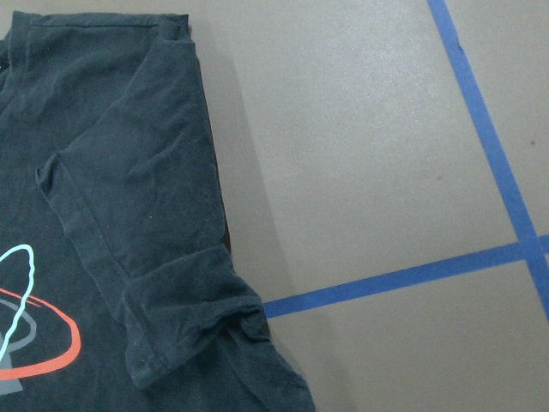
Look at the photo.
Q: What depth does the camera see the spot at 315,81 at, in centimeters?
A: About 27.1 cm.
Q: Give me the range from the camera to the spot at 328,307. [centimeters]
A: 23.7 cm, roughly.
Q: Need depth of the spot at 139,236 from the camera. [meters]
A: About 0.266 m.
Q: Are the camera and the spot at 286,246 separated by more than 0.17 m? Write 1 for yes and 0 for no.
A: 1
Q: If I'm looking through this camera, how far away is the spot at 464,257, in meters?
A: About 0.225 m from the camera.
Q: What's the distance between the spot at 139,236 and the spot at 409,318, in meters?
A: That's roughly 0.178 m.
